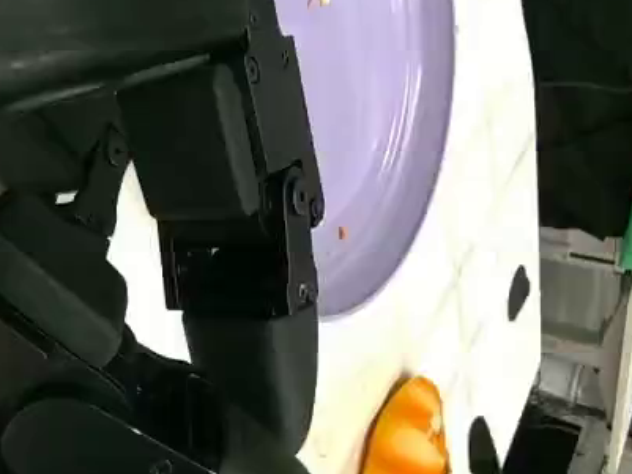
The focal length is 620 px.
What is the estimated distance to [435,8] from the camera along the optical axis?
1.044ft

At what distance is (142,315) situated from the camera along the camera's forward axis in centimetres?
21.5

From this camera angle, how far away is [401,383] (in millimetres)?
440

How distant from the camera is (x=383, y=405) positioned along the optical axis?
0.422 meters

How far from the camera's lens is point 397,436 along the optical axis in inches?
15.94
